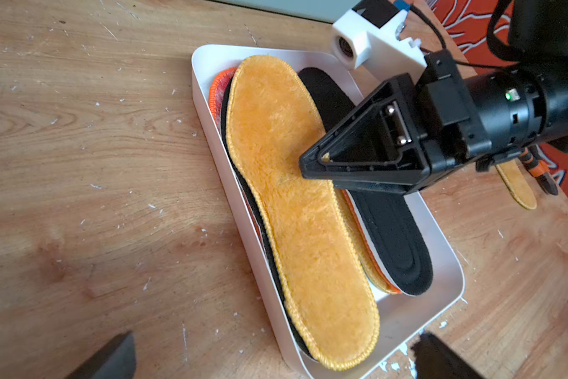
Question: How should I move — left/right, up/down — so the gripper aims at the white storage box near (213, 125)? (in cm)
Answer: Left 4.5 cm, up 2.9 cm.

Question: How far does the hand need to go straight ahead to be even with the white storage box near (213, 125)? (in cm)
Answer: Around 15.3 cm.

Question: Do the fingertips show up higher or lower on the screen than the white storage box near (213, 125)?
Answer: Lower.

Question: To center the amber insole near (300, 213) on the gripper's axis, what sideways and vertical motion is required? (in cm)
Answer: Right 2.2 cm, down 2.4 cm.

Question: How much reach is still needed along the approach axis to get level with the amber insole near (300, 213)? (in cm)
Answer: Around 11.8 cm.

